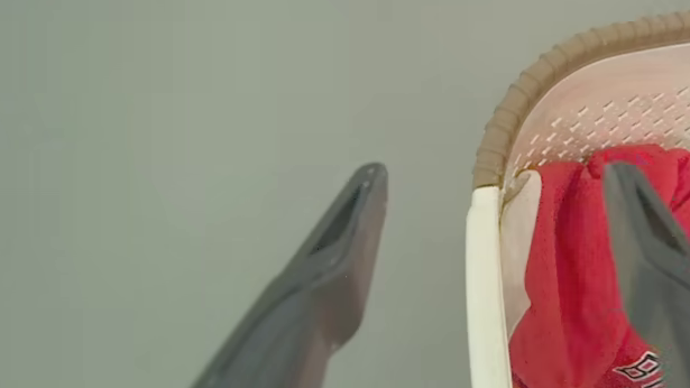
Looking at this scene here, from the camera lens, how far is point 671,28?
0.622 ft

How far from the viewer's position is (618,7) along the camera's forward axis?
31.1 cm

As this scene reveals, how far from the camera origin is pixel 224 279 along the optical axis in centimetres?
32.0

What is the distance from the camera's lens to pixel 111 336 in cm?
32.1

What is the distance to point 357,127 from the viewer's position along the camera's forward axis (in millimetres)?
326

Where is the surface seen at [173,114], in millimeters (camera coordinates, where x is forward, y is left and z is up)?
(351, 97, 47)

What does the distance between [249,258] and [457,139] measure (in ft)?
0.427

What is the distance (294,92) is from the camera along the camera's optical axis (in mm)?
341

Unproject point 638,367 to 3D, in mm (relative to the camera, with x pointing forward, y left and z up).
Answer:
(220, -126, -77)

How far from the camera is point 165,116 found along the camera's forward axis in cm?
35.2

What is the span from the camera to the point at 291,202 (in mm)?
324

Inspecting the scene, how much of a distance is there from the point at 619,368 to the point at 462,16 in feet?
0.728

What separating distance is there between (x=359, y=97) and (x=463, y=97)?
0.062 meters

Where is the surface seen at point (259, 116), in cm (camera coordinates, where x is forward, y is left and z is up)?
(34.2, 4.8, 4.6)

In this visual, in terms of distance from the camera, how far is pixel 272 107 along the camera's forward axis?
1.122ft

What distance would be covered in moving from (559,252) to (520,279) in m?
0.028

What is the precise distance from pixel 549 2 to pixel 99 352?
31.7 centimetres

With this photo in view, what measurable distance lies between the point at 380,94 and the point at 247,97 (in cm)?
7.8
